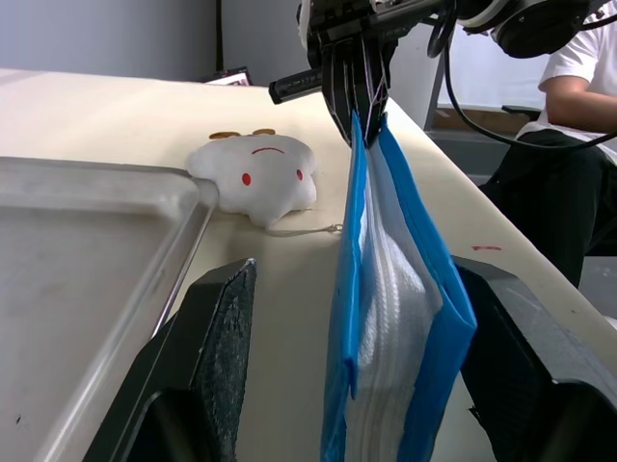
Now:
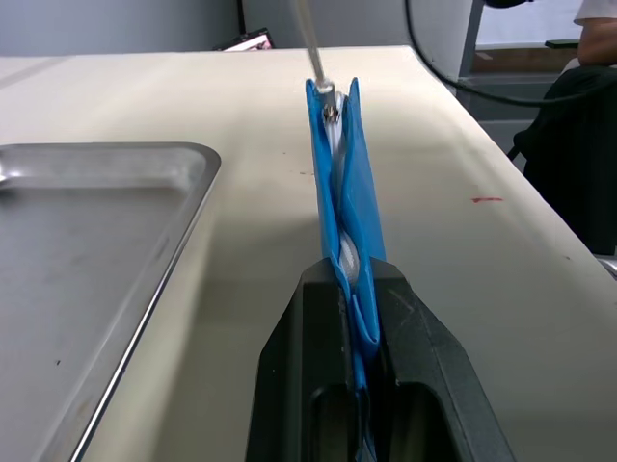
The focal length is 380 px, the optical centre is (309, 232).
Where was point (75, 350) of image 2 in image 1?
[44, 401]
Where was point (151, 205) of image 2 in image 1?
[136, 233]
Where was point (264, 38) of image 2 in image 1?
[243, 75]
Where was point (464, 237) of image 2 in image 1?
hidden
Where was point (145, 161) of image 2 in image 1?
[130, 185]
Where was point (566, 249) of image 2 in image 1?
[570, 302]
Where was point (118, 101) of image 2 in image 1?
[96, 121]
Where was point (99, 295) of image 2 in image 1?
[76, 333]
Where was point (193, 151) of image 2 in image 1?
[185, 179]
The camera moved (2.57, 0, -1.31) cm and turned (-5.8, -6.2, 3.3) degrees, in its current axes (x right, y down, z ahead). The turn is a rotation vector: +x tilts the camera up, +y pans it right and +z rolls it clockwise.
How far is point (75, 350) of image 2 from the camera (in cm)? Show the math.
Same point in image 1: (44, 401)
Lens distortion: small
Corrected for the turn = (44, 401) rotated by (5.8, 6.2, -3.3) degrees = (117, 360)
Shift in x = 117 - 75 = 42 px
Pixels from centre = 117 - 309 = -192 px
Depth = (focal length · move right - pixels from centre · move ahead) / shift = (380 · 2.57 - (-192) · (-1.31)) / 42 = (976.6 - 251.52) / 42 = 725.08 / 42 = 17.3 cm
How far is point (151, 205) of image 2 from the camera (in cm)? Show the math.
Same point in image 1: (136, 233)
Lens distortion: small
Corrected for the turn = (136, 233) rotated by (5.8, 6.2, -3.3) degrees = (182, 204)
Shift in x = 182 - 151 = 31 px
Pixels from centre = 182 - 309 = -127 px
Depth = (focal length · move right - pixels from centre · move ahead) / shift = (380 · 2.57 - (-127) · (-1.31)) / 31 = (976.6 - 166.37) / 31 = 810.23 / 31 = 26.1 cm
